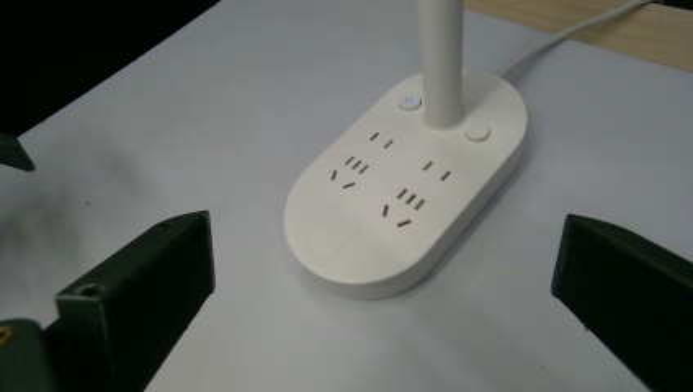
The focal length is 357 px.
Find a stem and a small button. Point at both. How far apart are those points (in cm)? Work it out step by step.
Stem: at (441, 56), depth ≈ 18.1 cm
Small button: at (407, 102), depth ≈ 24.3 cm
Gap in the image plane ≈ 1.0 cm
Depth gap = 24.3 - 18.1 = 6.2 cm
Total distance = √(gap in the image plane² + depth gap²) = √(1.0² + 6.2²) = 6.3 cm
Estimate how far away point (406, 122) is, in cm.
23.6
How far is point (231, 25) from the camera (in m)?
0.43
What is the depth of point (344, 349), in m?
0.20
